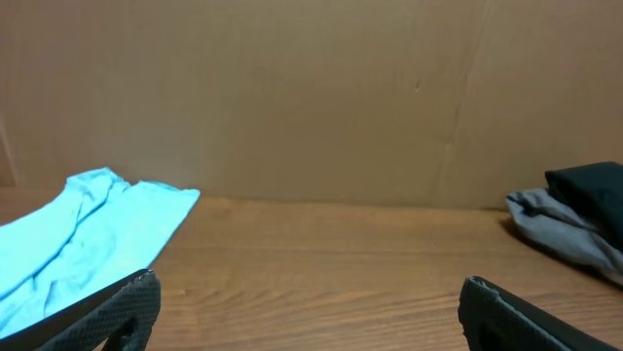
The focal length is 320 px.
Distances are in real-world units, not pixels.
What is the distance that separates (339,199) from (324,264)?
0.703ft

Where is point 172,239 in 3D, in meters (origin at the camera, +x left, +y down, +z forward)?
(0.214, 0.096, 0.482)

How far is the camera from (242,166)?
60.6 cm

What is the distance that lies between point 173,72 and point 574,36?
0.744 m

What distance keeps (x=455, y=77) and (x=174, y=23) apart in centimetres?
50.0

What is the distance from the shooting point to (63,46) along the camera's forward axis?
0.484 metres

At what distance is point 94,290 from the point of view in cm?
36.3

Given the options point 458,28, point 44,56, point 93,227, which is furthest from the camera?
point 458,28

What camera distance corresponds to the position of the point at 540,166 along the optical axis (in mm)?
713

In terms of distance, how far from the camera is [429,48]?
0.566m

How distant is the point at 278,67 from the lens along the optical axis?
1.776ft

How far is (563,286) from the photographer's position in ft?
1.605

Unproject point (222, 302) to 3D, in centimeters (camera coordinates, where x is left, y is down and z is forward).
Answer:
(10.8, 15.1, 37.8)

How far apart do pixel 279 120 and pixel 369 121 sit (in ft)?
0.559

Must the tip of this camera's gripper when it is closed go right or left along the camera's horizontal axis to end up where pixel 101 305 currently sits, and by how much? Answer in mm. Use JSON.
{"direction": "left", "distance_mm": 46}

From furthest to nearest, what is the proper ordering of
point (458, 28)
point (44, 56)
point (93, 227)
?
point (458, 28) → point (44, 56) → point (93, 227)

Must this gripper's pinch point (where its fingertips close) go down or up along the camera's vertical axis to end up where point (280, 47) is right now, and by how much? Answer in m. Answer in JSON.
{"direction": "up", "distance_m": 0.250}

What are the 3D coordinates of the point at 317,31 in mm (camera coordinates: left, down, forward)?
(-9, -242, 527)

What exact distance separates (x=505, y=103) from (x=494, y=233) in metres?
0.263

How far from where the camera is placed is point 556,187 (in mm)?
591

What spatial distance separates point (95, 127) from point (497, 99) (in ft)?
2.475

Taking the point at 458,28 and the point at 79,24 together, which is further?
the point at 458,28

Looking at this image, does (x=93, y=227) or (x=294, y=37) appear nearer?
(x=93, y=227)

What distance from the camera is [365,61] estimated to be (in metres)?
0.559

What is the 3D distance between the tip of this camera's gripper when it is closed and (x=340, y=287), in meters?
0.357

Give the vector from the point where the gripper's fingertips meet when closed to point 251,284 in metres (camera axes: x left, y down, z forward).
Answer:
(0.079, 0.107, 0.319)
